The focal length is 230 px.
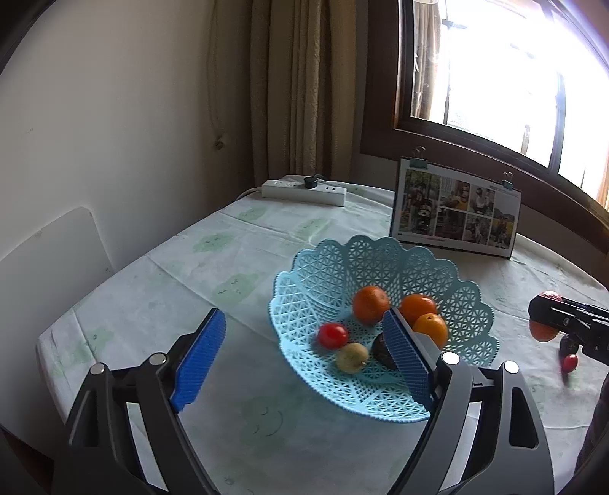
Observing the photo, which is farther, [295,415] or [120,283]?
[120,283]

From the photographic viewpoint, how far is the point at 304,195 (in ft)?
1.628

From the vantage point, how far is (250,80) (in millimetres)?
646

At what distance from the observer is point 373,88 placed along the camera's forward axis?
65.9cm

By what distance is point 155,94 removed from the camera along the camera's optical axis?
1.441 feet

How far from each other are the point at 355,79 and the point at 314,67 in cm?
16.1

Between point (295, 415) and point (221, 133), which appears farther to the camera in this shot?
point (221, 133)

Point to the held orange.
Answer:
(544, 329)

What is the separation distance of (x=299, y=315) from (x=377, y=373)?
0.092 meters

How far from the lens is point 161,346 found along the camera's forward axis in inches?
7.52

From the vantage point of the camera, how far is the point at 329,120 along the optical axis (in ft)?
2.281

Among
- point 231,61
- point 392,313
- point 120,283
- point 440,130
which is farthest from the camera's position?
point 440,130

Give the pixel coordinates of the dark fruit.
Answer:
(381, 348)

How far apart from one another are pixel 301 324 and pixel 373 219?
1.003 feet

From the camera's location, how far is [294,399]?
164mm

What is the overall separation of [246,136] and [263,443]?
0.883 m

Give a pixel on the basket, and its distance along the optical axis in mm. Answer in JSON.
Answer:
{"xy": [468, 305], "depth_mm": 199}

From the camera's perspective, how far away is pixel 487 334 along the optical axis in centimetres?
15.5

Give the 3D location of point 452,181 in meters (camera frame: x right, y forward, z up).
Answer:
(0.262, 0.335, 0.119)

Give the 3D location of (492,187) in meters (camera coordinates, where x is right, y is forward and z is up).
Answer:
(0.358, 0.321, 0.117)
